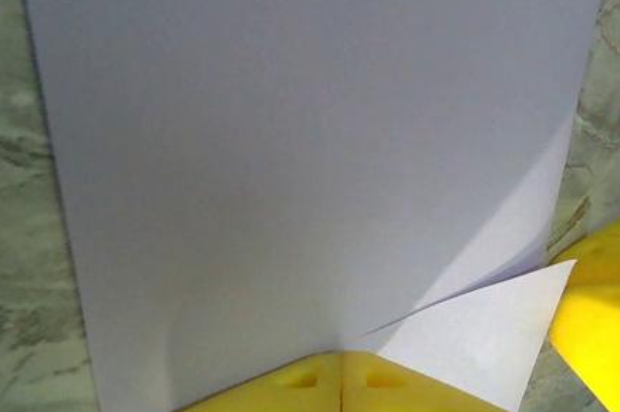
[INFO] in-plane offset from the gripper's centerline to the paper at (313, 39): 0.00 metres left, then 0.06 metres up
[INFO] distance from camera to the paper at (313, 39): 0.07 metres
